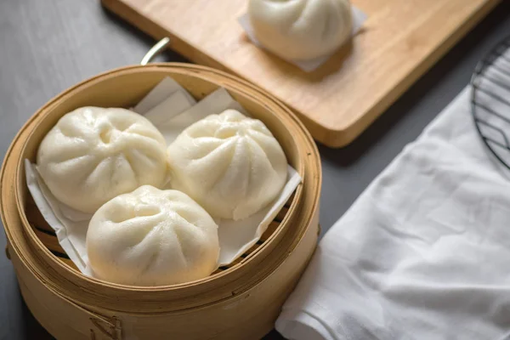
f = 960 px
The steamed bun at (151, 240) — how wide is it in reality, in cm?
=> approx. 8.3 cm
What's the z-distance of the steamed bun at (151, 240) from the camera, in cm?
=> approx. 60.0 cm
